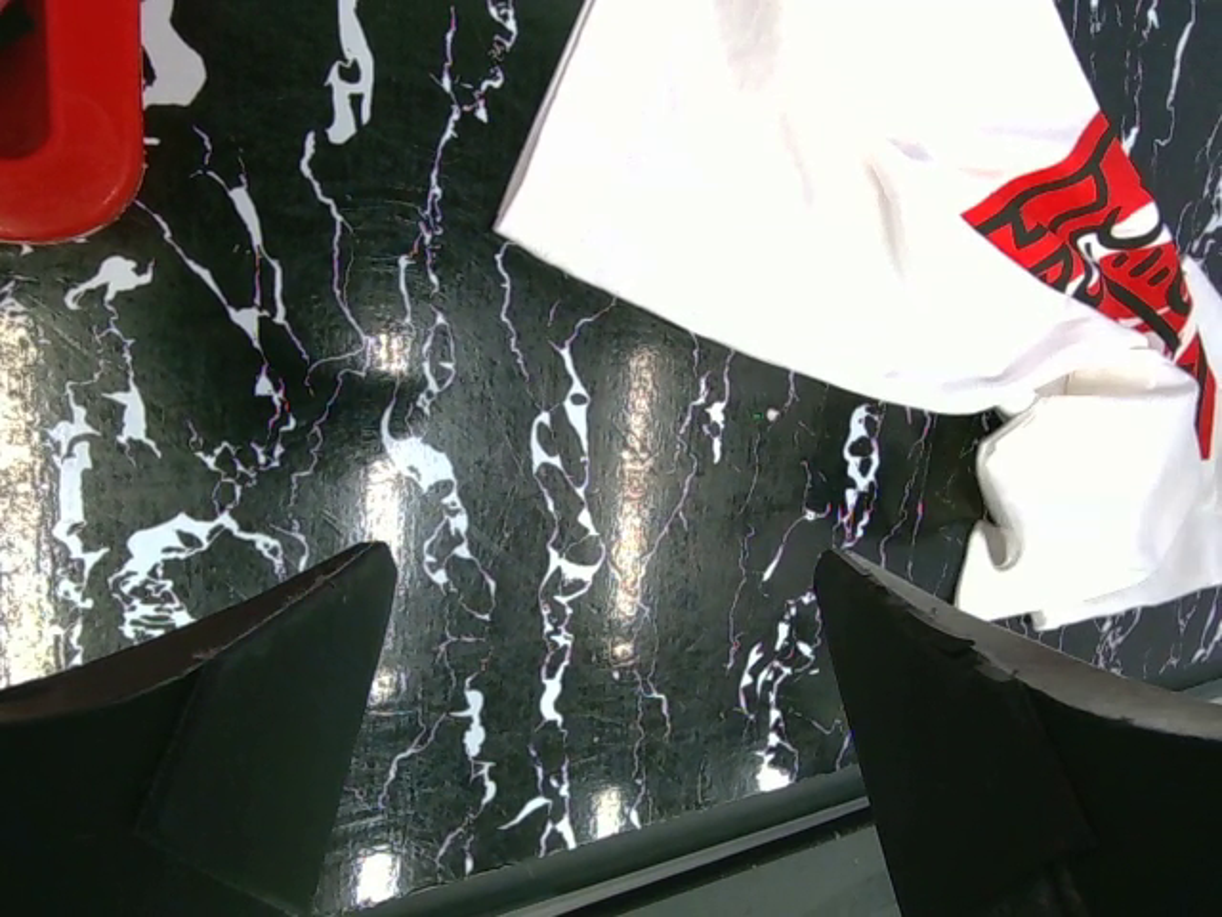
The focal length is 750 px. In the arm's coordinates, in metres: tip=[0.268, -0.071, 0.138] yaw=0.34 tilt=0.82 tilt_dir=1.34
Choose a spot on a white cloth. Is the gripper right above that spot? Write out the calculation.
White cloth: at (795, 176)
Spot straight below the gripper: (423, 455)
Error right in the picture: about 0.157 m
Error up in the picture: about 0.106 m
Picture right, in the arm's axes = (cos(yaw), sin(yaw)) = (cos(0.34), sin(0.34)) = (0.943, 0.333)
Picture up, in the arm's axes = (-sin(yaw), cos(yaw)) = (-0.333, 0.943)
Move = error right * picture right + error up * picture up = 0.157 * (0.943, 0.333) + 0.106 * (-0.333, 0.943) = (0.113, 0.152) m
New position = tip + move = (0.268, -0.071) + (0.113, 0.152) = (0.381, 0.081) m
Distance to move = sqrt(0.113^2 + 0.152^2) = 0.189 m
Lined up (within 0.02 m)? 0.189 >= 0.02, so no
